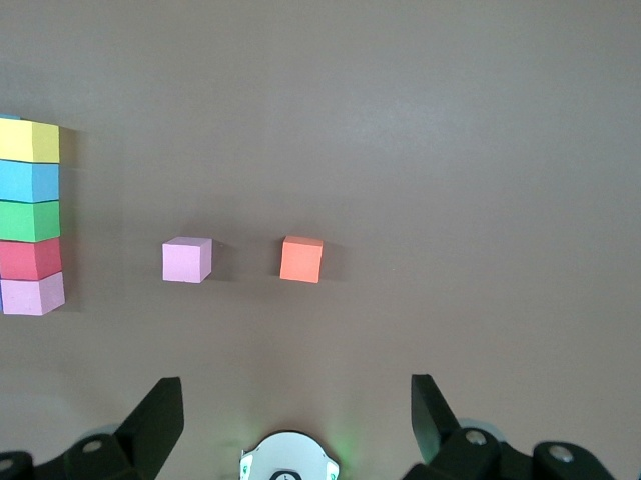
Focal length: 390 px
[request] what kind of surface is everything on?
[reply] A plain grey, smooth surface.
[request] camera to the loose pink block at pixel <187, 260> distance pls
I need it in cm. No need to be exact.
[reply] About 60 cm
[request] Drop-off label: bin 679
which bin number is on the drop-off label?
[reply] The drop-off label says bin 679.
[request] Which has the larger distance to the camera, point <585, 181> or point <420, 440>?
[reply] Point <585, 181>
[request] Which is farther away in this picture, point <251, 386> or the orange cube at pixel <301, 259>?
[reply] Point <251, 386>
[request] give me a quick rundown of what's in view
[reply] Coloured blocks sit together in a column at the left edge, with a lilac block and an orange block on their own nearer the middle. Black gripper fingers show at the bottom left and bottom right, with a white rounded device with green lights between them. The rest of the surface is empty.
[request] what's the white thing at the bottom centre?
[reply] It's a white rounded device with green glowing lights, partly cut off by the frame.
